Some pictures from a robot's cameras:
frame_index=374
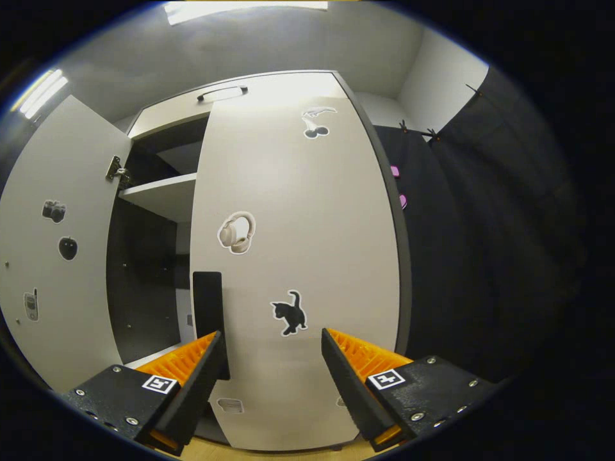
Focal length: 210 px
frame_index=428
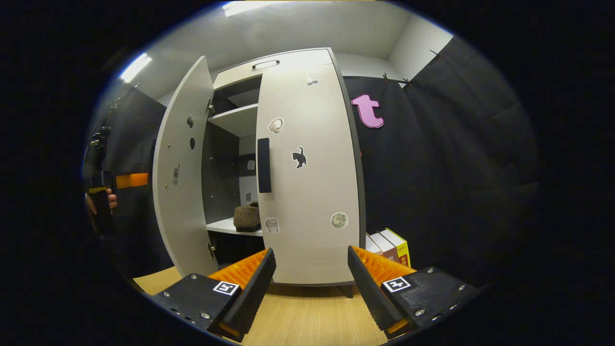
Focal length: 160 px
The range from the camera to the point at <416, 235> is 73.0cm.
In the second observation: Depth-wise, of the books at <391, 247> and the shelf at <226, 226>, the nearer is the books.
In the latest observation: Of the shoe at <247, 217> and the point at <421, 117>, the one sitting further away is the point at <421, 117>.
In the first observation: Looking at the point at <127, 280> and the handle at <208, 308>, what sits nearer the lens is the handle at <208, 308>.
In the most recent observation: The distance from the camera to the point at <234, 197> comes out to 68.4cm.
